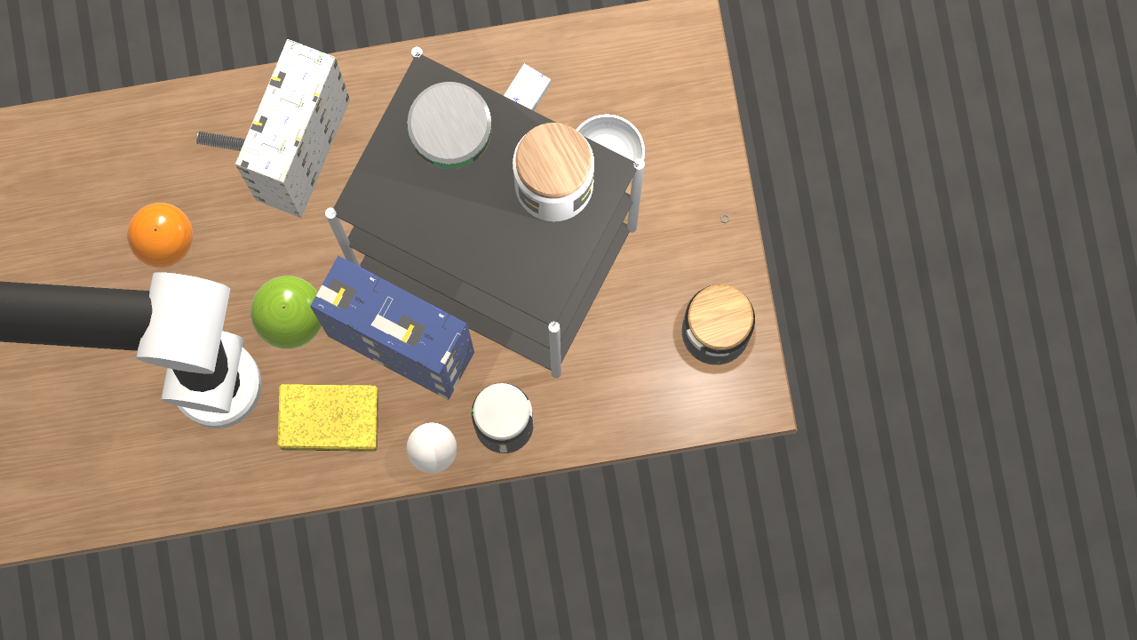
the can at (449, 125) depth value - 2.81m
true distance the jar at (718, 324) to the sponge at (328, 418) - 0.45m
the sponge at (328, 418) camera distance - 3.13m
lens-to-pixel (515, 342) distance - 3.16m
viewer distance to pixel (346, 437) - 3.13m
